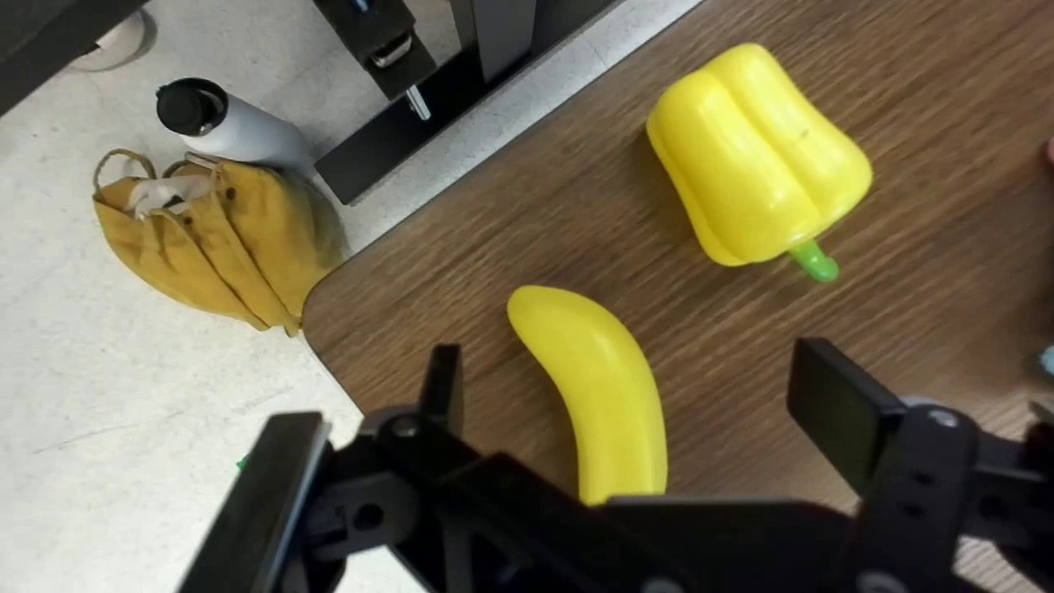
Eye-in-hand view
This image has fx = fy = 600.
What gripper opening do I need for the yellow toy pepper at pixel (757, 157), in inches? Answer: 2.3 in
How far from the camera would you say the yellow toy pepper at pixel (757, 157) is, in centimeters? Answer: 16.4 cm
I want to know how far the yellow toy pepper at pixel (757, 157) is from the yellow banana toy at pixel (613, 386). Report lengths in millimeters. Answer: 79 mm
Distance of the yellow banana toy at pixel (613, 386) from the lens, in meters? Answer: 0.190 m
